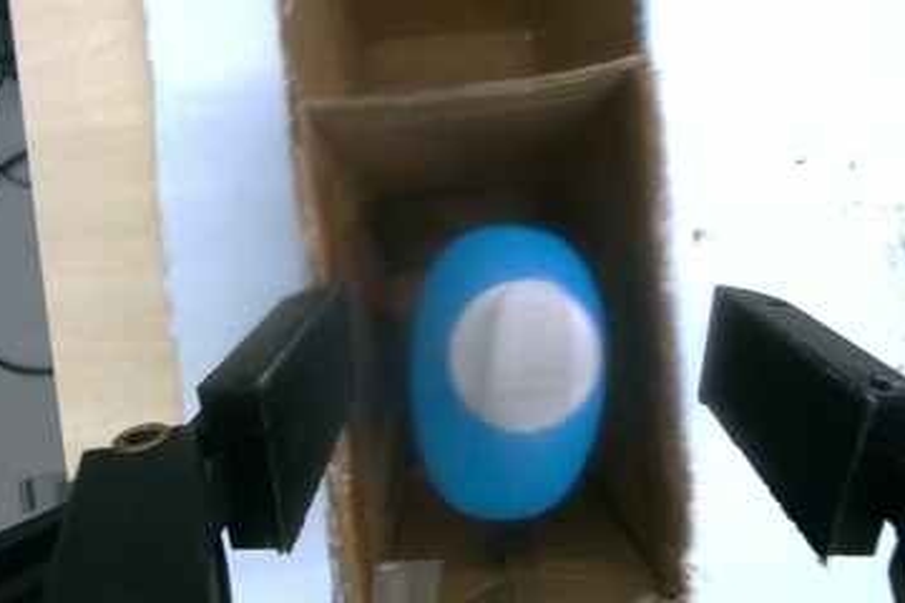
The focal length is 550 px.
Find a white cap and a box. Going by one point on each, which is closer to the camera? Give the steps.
White cap: pixel (524, 342), depth ≈ 11.9 cm
Box: pixel (476, 121), depth ≈ 16.9 cm
Depths: 11.9 < 16.9
Closer to the camera: white cap
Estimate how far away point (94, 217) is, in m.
0.324
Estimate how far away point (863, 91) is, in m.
0.320
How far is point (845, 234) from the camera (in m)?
0.318
